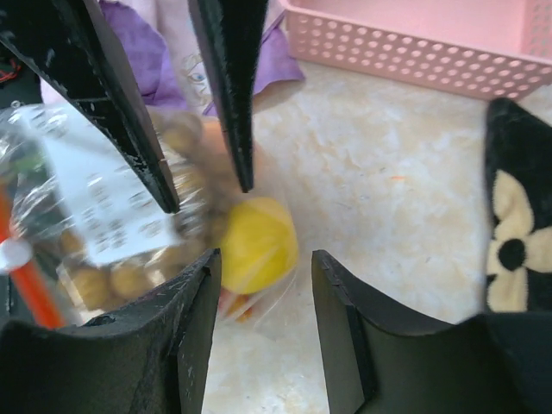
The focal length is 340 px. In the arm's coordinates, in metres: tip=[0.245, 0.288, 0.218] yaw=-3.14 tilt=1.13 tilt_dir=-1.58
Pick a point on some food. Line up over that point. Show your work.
Food: at (260, 250)
Going straight down, the gripper lands at: (266, 271)
Gap right in the picture ≈ -0.005 m
Gap up in the picture ≈ 0.013 m
Picture right, in the arm's axes = (cos(yaw), sin(yaw)) = (cos(-3.14), sin(-3.14)) = (-1.000, -0.002)
Picture up, in the arm's axes = (-sin(yaw), cos(yaw)) = (0.002, -1.000)
Move = gap right × picture right + gap up × picture up = -0.005 × (-1.000, -0.002) + 0.013 × (0.002, -1.000) = (0.005, -0.013) m
Target = tip + move = (0.245, 0.288) + (0.005, -0.013) = (0.250, 0.275) m
Distance to move = √(0.005² + (-0.013)²) = 0.014 m
Lined up already (within 0.02 m)? 0.014 < 0.02, so yes
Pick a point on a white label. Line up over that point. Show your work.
White label: at (119, 222)
Going straight down, the gripper lands at: (266, 271)
Gap right in the picture ≈ -0.083 m
Gap up in the picture ≈ 0.022 m
Picture right, in the arm's axes = (cos(yaw), sin(yaw)) = (cos(-3.14), sin(-3.14)) = (-1.000, -0.002)
Picture up, in the arm's axes = (-sin(yaw), cos(yaw)) = (0.002, -1.000)
Move = gap right × picture right + gap up × picture up = -0.083 × (-1.000, -0.002) + 0.022 × (0.002, -1.000) = (0.083, -0.022) m
Target = tip + move = (0.245, 0.288) + (0.083, -0.022) = (0.328, 0.266) m
Distance to move = √(0.083² + (-0.022)²) = 0.086 m
Lined up already (within 0.02 m)? 0.086 ≥ 0.02, so no
